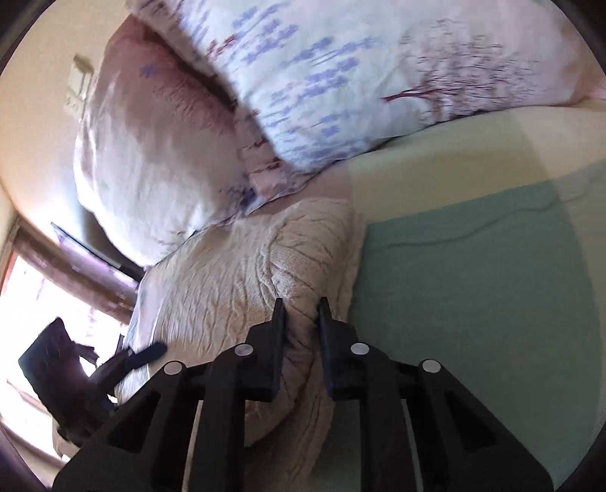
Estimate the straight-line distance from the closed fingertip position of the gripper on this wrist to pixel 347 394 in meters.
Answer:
0.07

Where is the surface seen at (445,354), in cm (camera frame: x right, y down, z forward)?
(7.7, 5.6, 9.7)

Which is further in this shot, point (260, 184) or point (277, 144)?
point (260, 184)

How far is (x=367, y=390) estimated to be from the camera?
0.190 ft

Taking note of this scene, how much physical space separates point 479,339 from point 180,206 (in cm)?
34.4

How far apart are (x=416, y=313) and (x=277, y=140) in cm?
21.5

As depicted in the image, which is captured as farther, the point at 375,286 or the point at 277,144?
the point at 277,144

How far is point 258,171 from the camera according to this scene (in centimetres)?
27.4

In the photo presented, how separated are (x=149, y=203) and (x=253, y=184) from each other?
15.7 centimetres

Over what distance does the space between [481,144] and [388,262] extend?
0.12m

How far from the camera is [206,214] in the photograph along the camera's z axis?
0.988 feet

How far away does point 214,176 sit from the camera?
261mm

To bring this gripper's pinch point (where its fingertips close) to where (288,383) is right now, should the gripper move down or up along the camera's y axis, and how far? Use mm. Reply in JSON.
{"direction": "down", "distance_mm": 22}

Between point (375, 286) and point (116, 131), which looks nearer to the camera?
point (375, 286)

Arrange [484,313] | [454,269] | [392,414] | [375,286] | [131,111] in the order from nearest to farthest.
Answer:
[392,414]
[484,313]
[454,269]
[375,286]
[131,111]

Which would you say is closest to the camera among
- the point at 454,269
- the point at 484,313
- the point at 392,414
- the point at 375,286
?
the point at 392,414

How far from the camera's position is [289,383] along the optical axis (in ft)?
0.29

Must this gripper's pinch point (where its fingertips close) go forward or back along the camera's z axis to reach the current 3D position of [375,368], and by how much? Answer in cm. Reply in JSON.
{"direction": "back", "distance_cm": 6.2}

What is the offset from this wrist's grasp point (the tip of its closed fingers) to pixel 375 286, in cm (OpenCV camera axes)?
(4.8, -1.2, 1.9)

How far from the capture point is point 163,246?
0.38m

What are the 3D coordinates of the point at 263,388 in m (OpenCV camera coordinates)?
(-0.012, 0.044, 0.063)

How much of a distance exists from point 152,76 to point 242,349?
297mm

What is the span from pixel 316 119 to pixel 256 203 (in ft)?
0.47

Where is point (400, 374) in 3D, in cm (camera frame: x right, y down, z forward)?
(3.4, 4.3, 6.8)

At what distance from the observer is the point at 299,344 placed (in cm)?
10.1

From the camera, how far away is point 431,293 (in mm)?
119

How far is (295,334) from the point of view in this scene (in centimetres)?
10.3
